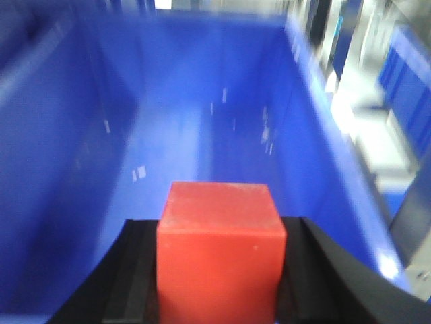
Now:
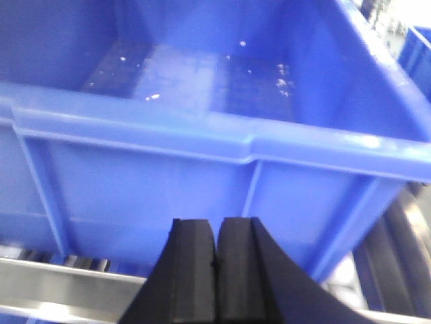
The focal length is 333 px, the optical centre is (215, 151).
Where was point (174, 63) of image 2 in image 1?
[158, 123]
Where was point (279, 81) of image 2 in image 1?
[264, 131]
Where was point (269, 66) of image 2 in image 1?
[253, 116]
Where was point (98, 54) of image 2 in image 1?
[82, 128]
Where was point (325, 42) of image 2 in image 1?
[301, 119]
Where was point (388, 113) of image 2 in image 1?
[358, 249]
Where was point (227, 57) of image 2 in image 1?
[211, 105]
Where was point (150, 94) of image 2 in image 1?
[136, 166]
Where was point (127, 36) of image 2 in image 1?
[110, 97]
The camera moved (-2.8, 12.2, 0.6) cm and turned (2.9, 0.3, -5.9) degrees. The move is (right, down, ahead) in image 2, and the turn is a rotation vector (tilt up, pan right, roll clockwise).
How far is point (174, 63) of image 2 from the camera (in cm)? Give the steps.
Same point in image 1: (158, 123)
Lens distortion: small
Corrected for the turn = (158, 123) rotated by (-2.9, -0.3, 5.9) degrees = (159, 134)
Disparity in y = 134 - 63 = 71 px
Pixels from centre = 134 - 151 = -17 px
Depth = (focal length × move down - pixels from centre × move ahead) / disparity = (333 × 12.2 - (-17) × 0.6) / 71 = (4062.6 - (-10.2)) / 71 = 4072.8 / 71 = 57.4 cm
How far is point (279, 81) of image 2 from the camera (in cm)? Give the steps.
Same point in image 1: (264, 131)
Lens distortion: small
Corrected for the turn = (264, 131) rotated by (-2.9, -0.3, 5.9) degrees = (263, 153)
Disparity in y = 153 - 81 = 72 px
Pixels from centre = 153 - 151 = 2 px
Depth = (focal length × move down - pixels from centre × move ahead) / disparity = (333 × 12.2 - 2 × 0.6) / 72 = (4062.6 - 1.2) / 72 = 4061.4 / 72 = 56.4 cm
